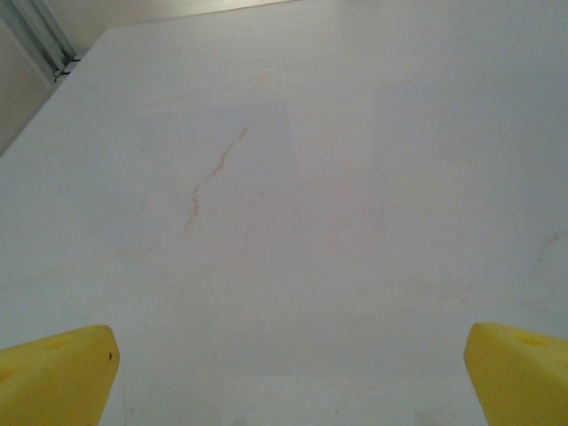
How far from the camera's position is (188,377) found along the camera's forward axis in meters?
0.149

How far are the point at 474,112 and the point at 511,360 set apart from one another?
7.67 inches

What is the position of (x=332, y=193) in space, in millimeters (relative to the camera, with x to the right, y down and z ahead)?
(28, -11, 202)

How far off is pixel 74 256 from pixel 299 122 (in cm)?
16.7

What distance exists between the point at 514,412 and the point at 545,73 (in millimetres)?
254

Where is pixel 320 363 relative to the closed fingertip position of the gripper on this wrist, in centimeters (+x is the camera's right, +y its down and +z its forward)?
(1.4, 2.8, 5.1)

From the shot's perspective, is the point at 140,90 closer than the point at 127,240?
No

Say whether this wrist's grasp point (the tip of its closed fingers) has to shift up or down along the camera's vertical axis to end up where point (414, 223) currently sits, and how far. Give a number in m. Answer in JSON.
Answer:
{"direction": "up", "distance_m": 0.029}

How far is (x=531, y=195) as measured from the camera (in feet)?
0.590

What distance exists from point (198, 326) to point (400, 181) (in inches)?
5.25

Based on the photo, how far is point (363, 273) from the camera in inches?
6.59

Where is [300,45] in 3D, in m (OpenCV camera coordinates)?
(0.015, -0.153, 0.320)

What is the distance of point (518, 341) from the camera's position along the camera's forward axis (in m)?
0.078

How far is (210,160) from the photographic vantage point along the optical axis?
0.777ft

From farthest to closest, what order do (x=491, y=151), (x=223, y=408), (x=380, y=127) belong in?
(x=380, y=127)
(x=491, y=151)
(x=223, y=408)

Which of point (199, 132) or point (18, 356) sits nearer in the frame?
point (18, 356)

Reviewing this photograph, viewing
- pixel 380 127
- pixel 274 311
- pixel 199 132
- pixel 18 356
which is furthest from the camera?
pixel 199 132

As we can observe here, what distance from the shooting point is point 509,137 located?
208mm

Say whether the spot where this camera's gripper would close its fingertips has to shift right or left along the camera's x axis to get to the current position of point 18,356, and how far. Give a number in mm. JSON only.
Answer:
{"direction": "left", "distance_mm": 58}

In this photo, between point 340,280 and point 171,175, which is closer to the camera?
point 340,280

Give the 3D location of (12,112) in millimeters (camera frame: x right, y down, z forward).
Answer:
(-298, -110, 379)

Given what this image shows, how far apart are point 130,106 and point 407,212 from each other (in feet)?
0.808

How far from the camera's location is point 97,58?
0.375m

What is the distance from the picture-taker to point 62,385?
7.4cm

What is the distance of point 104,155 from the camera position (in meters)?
0.260

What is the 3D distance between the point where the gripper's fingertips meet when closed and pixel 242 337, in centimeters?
7.0

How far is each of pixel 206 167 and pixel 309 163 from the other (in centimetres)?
6.9
